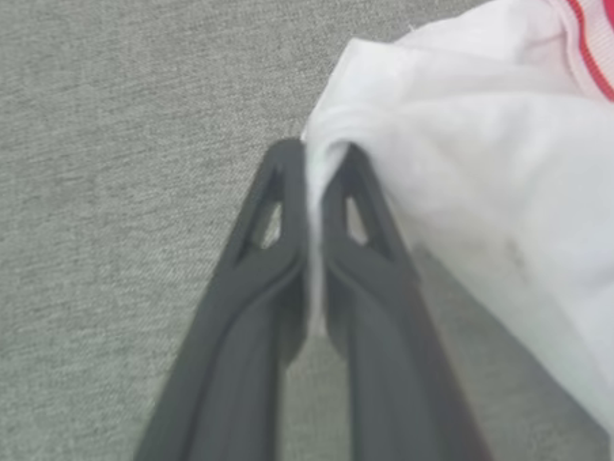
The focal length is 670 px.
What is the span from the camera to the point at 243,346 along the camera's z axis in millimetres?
72

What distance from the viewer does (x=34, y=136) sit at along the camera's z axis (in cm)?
19.2

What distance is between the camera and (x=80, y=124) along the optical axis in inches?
7.53

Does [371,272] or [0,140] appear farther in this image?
[0,140]

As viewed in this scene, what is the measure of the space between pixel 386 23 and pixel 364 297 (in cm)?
13.4

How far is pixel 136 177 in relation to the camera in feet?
0.60

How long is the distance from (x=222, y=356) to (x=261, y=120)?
12.1 centimetres

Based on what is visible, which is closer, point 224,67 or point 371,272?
point 371,272

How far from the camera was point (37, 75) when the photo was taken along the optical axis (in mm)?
200

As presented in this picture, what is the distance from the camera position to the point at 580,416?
155mm

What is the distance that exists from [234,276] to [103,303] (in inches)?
4.10

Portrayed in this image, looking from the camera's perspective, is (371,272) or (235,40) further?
(235,40)

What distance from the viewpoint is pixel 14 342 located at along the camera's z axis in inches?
6.84

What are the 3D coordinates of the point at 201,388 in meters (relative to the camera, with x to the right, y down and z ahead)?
(-0.010, 0.015, 0.068)

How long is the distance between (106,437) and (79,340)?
24mm

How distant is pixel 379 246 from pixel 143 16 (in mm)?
150

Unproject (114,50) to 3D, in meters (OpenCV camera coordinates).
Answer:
(-0.058, -0.055, 0.199)

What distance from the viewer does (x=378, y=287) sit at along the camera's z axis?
0.08 metres

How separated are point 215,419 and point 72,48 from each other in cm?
16.6

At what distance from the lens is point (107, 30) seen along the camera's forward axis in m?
0.20

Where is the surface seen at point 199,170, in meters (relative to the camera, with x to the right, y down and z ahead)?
(-0.029, -0.016, 0.182)
